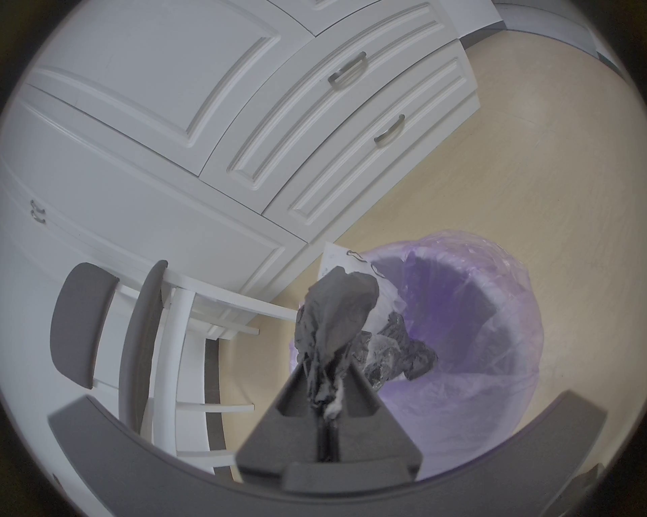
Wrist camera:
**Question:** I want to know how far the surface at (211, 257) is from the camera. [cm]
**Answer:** About 48.7 centimeters from the camera.

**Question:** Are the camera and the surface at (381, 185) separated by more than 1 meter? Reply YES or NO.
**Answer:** NO

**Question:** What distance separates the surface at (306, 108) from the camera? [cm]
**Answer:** I'd estimate 29.8 centimeters.

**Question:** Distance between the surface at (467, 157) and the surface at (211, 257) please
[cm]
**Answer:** I get 81.5 centimeters.

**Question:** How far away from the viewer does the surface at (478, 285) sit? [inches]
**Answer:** Its depth is about 4.0 inches.

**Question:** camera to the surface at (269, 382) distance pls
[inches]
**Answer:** It's roughly 21.5 inches from the lens.

